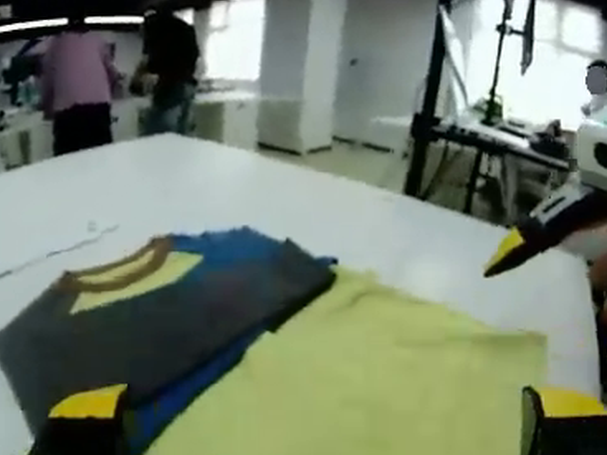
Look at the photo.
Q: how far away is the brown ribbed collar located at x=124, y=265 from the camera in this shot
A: From the lens, the brown ribbed collar located at x=124, y=265 is about 34.8 centimeters away.
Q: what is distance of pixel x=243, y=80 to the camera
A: Pixel x=243, y=80 sits 513.5 centimeters from the camera.
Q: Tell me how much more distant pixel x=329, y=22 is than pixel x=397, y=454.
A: Pixel x=329, y=22 is more remote from the camera than pixel x=397, y=454 by 393.0 centimeters.
